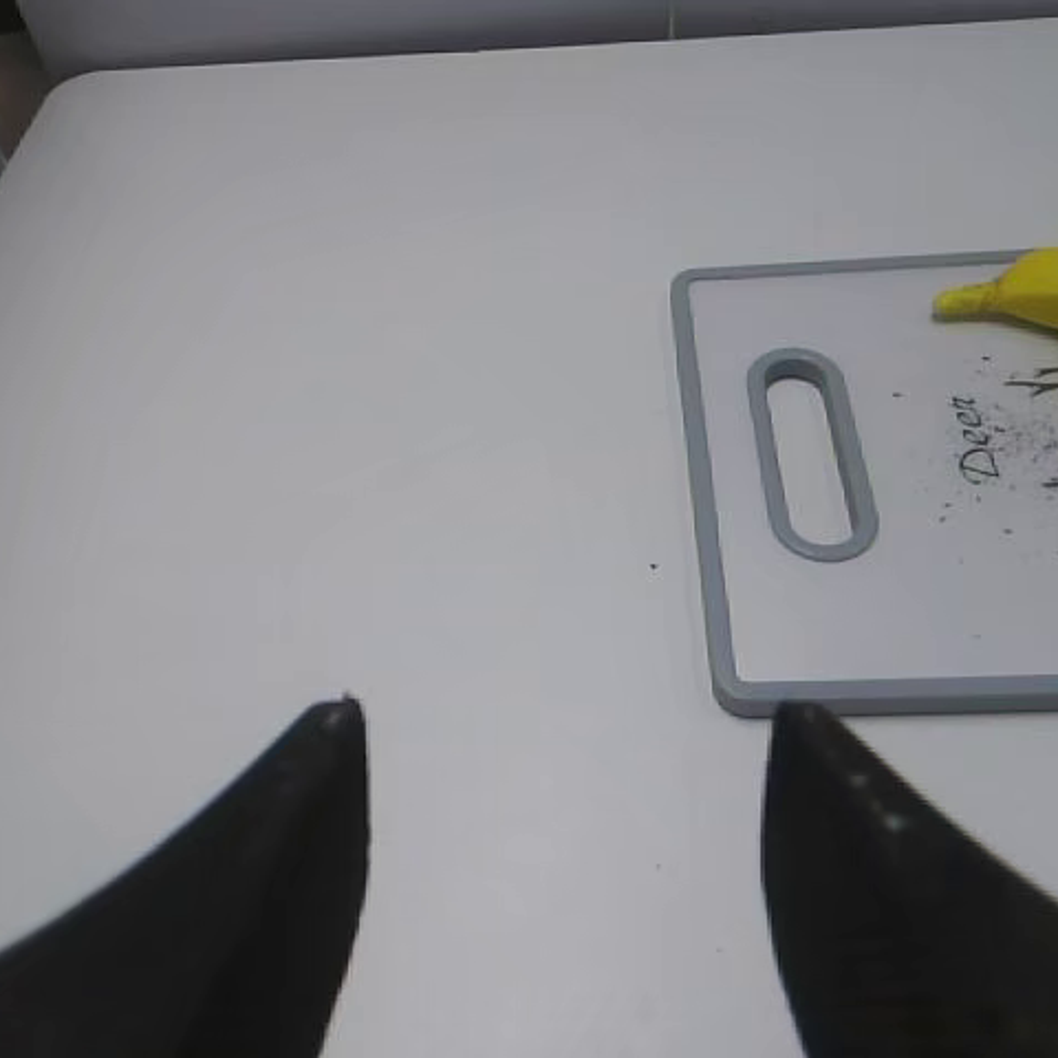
### How wide is the grey handle, so I know how far to open the claw? [cm]
4.0 centimetres

### I want to know how far the grey handle at [807, 364] is from the cutting board at [959, 519]. [cm]
9.7 centimetres

